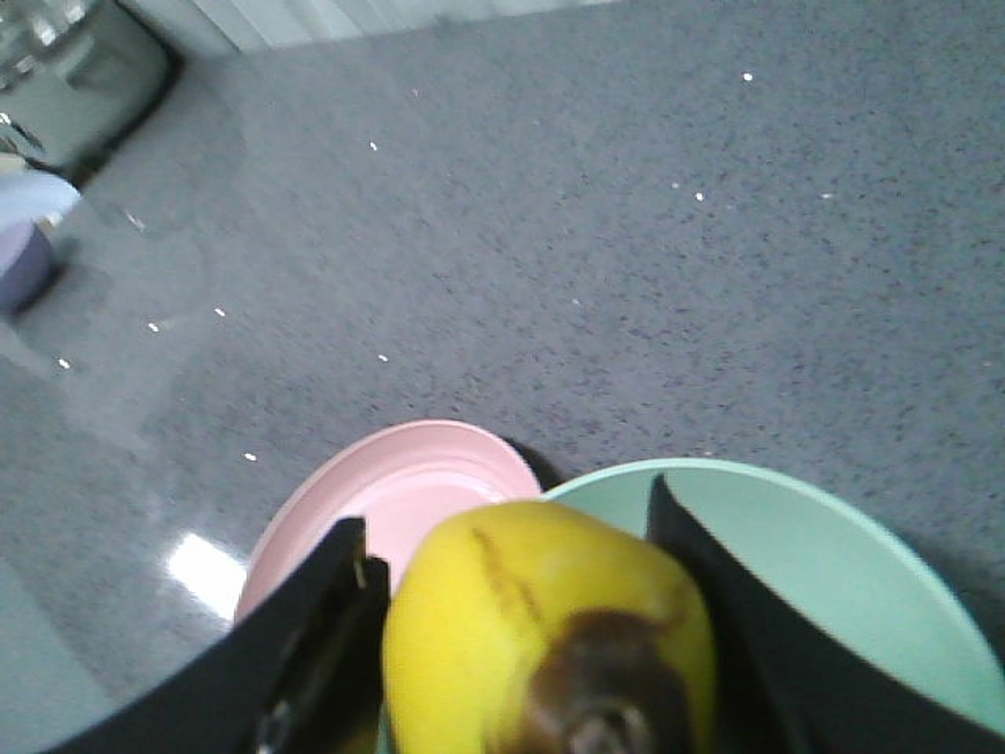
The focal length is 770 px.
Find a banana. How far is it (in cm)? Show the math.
Pixel: (545, 632)
Edges: (385, 627), (710, 627)
Size in pixels = 710 − 385 = 325 px
Actual size ≈ 3.5 cm
Distance = focal length × actual size ÷ size in pixels = 770 × 3.5 ÷ 325 = 8.3 cm
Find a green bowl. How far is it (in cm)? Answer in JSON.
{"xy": [814, 549], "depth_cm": 25.7}
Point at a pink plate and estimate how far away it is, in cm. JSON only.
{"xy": [410, 475], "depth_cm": 44.8}
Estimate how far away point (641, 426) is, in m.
0.401
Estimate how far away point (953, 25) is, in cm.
45.1
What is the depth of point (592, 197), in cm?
51.8
